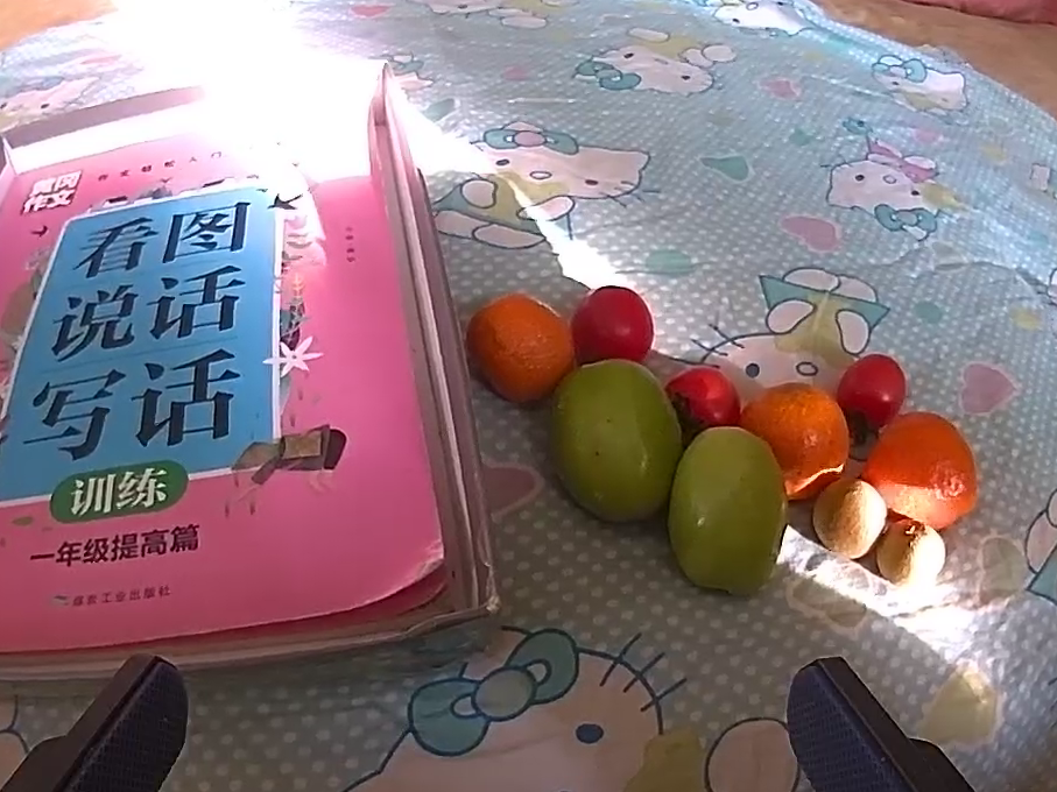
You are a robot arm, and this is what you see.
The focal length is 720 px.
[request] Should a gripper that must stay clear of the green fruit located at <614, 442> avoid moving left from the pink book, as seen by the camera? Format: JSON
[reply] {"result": "no"}
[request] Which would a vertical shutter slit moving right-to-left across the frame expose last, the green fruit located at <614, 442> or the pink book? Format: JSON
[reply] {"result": "the pink book"}
